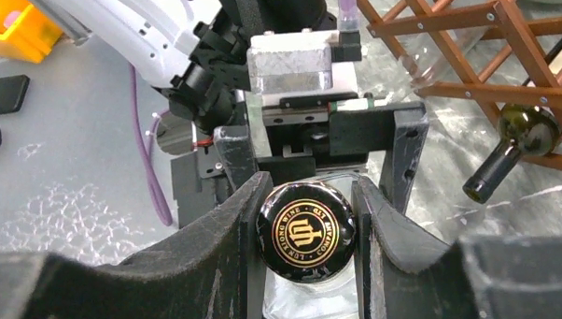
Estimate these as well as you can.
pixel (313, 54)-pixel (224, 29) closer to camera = pixel (313, 54)
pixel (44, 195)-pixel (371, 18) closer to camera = pixel (371, 18)
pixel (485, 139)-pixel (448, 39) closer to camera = pixel (448, 39)
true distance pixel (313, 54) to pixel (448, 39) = 31 cm
